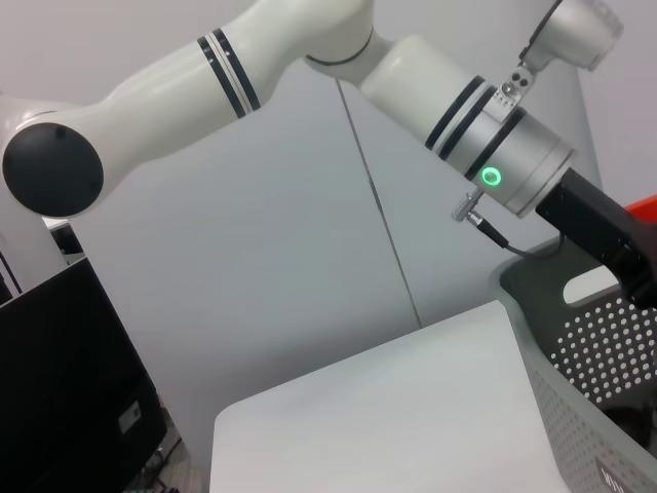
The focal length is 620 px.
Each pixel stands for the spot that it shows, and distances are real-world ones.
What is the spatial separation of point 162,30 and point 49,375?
19.01 inches

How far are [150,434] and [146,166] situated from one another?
453 mm

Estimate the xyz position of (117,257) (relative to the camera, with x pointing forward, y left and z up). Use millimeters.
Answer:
(871, 303, -9)

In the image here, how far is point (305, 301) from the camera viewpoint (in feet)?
2.96

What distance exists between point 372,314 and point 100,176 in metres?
0.56

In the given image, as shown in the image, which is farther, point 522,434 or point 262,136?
point 262,136

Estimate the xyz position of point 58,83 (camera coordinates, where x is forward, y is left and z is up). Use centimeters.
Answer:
(80.0, 35.3, 21.3)

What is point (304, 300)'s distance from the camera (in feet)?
2.96

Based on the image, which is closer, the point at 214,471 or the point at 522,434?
the point at 522,434

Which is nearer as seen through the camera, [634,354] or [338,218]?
[634,354]

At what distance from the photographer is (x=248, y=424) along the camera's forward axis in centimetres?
79.3

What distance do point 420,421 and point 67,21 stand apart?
2.099 feet

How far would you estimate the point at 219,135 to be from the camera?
81.8 centimetres

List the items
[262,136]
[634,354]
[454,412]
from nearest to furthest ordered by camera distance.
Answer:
[634,354], [454,412], [262,136]

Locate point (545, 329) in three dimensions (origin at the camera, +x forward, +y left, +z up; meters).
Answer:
(0.524, -0.177, -0.066)

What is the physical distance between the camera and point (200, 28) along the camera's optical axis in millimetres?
784

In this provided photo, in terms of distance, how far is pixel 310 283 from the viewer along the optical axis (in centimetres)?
89.3

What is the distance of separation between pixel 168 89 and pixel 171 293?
0.52 m

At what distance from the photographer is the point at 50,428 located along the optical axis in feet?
2.79

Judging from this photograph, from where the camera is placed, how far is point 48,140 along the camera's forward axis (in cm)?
39.6

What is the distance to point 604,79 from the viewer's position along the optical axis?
75.5cm

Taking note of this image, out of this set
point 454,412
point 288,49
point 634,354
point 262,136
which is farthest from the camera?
point 262,136

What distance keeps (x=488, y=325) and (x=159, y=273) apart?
0.46 meters
